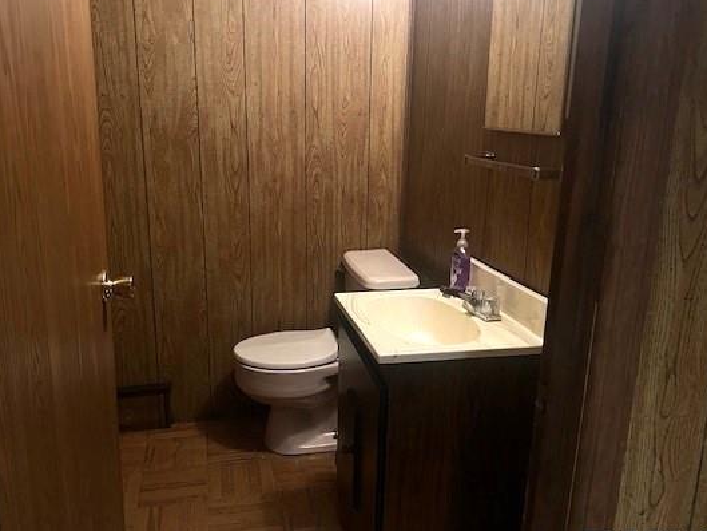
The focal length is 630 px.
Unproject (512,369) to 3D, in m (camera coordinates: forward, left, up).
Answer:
(1.56, -0.40, -0.26)

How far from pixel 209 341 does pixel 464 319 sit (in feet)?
4.47

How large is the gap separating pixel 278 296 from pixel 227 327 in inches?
10.3

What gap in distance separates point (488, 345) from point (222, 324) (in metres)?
1.53

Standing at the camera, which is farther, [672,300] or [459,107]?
[459,107]

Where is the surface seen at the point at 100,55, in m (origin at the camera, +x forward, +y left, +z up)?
(2.45, 0.97, 0.80)

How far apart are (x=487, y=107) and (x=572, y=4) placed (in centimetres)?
48

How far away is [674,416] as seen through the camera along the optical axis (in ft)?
2.96

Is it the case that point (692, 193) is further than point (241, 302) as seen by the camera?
No

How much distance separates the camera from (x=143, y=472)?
8.13ft

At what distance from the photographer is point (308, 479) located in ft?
8.00

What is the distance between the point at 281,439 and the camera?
262cm

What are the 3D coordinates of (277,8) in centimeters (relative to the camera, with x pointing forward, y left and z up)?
(254, 30, 102)

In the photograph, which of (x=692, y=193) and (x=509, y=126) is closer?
(x=692, y=193)

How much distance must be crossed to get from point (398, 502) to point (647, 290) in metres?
0.98

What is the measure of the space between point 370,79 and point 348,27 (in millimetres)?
226

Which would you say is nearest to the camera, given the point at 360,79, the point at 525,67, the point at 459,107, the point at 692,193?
the point at 692,193

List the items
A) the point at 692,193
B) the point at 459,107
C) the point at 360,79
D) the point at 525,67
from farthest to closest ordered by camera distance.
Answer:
the point at 360,79
the point at 459,107
the point at 525,67
the point at 692,193

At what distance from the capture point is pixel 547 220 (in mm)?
1681

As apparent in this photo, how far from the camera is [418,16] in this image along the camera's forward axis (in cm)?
259

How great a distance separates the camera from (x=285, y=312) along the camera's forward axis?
2.84 meters

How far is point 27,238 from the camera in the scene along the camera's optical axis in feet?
2.68

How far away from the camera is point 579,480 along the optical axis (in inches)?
35.9
